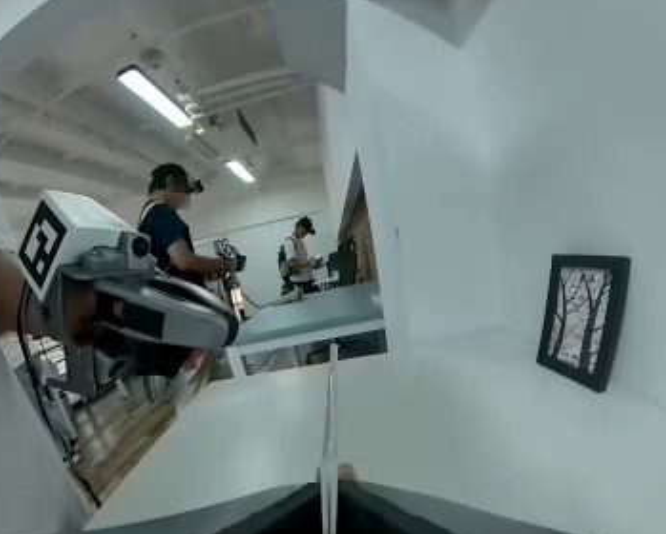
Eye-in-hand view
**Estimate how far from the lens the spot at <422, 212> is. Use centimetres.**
The spot at <422, 212> sits about 51.8 centimetres away.

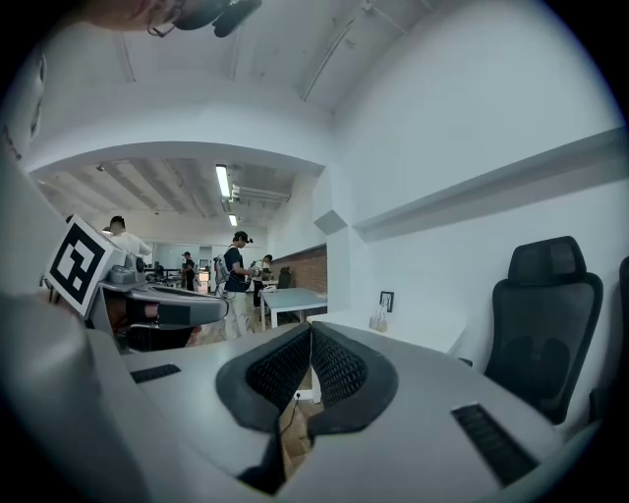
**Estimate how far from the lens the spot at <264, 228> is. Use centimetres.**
The spot at <264, 228> sits about 535.9 centimetres away.

